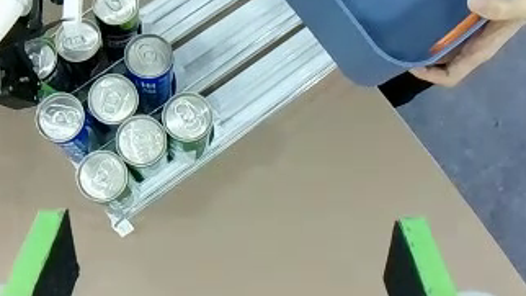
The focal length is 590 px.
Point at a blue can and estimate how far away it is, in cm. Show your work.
Pixel: (147, 54)
Opposite edges: (131, 78), (172, 65)
Apparent span = √((172 − 131)² + (78 − 65)²) = 43 px
True span ≈ 4.4 cm
Distance = focal length × true span / apparent span = 590 × 4.4 / 43 = 60.4 cm
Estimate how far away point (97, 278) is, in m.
0.667
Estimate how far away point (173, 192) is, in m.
0.707
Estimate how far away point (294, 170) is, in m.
0.722
